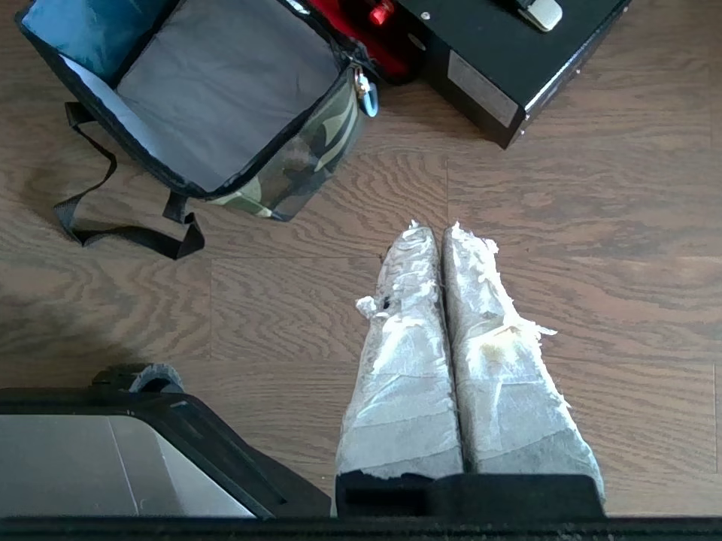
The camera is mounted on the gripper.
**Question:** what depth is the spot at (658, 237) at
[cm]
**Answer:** roughly 56.1 cm

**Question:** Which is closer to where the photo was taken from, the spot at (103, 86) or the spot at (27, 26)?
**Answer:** the spot at (27, 26)

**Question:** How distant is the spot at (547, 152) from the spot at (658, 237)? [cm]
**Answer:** roughly 16.9 cm

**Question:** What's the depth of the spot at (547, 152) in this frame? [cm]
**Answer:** roughly 58.4 cm

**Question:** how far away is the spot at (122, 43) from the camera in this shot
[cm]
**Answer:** roughly 62.7 cm

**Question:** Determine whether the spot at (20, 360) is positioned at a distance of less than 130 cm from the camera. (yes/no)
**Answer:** yes

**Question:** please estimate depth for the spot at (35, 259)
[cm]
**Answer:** roughly 66.8 cm

